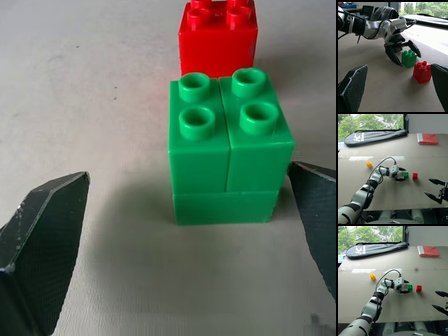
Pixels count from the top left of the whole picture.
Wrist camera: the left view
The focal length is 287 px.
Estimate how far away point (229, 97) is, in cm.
8.8
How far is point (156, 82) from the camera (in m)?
0.16
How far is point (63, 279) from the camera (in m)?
0.07
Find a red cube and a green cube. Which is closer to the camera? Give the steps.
Red cube: at (218, 33), depth ≈ 11.6 cm
Green cube: at (225, 145), depth ≈ 7.6 cm
Compare the depths: 7.6 < 11.6
Closer: green cube
